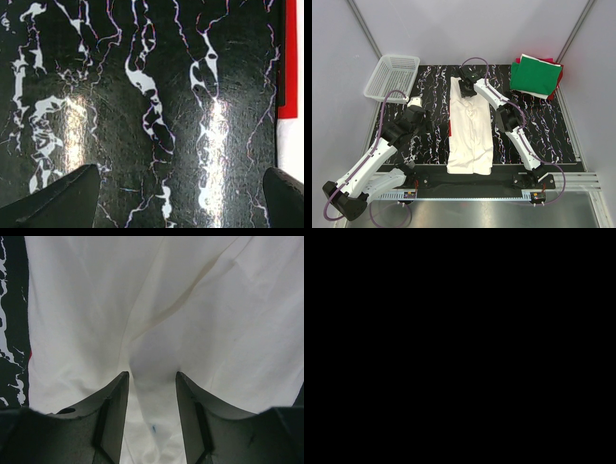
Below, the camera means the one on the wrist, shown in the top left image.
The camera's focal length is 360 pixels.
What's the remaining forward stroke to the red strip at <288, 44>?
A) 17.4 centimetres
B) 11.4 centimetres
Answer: A)
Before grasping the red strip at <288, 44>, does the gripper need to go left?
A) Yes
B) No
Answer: B)
